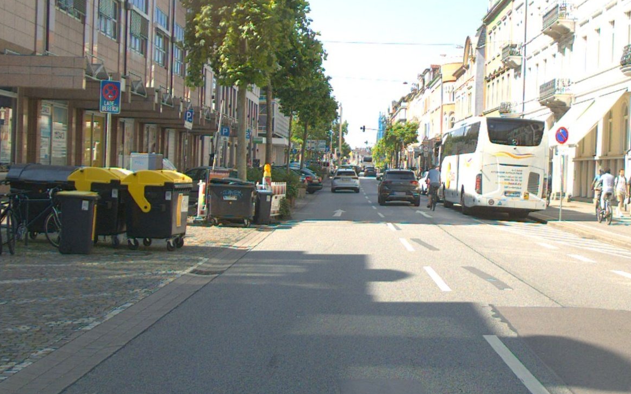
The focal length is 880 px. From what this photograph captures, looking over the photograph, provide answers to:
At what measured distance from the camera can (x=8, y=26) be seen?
2845 centimetres

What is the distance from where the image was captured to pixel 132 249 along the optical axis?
16611 millimetres

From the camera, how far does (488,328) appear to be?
837cm

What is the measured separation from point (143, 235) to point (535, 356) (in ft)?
35.9

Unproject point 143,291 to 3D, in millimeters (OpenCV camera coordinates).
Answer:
(-2128, 1120, 11065)

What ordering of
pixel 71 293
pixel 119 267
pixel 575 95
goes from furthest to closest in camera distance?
pixel 575 95 → pixel 119 267 → pixel 71 293

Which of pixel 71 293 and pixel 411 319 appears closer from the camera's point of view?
pixel 411 319

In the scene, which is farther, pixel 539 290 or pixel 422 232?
pixel 422 232

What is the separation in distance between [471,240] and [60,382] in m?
13.7

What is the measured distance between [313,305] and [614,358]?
375cm

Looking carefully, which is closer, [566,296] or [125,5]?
[566,296]

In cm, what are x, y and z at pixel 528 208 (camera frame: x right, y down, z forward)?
(758, 38, 3086)

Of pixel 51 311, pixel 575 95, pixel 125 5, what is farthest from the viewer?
pixel 575 95

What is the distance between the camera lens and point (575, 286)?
11.8 m

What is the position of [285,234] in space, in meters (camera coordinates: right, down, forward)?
(-0.72, 0.85, 20.89)

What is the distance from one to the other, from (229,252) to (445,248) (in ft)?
13.8

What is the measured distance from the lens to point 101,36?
38775 mm

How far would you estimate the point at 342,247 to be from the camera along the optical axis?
57.6 ft

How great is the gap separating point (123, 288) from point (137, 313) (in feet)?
6.25

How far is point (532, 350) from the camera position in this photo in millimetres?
7356

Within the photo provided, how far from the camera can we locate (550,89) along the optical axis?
48314 mm

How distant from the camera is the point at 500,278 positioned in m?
12.5

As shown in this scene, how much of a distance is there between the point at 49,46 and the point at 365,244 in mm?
18354
